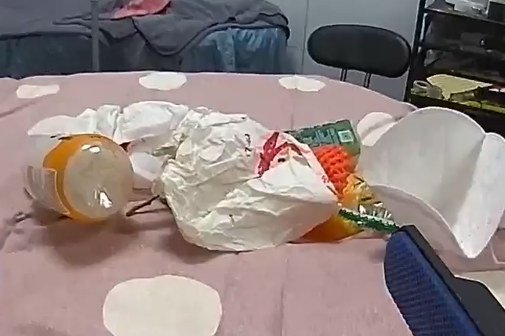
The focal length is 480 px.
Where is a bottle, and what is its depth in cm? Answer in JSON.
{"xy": [80, 178], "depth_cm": 30.6}
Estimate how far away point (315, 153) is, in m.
0.404
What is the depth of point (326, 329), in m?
0.228
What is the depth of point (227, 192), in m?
0.338
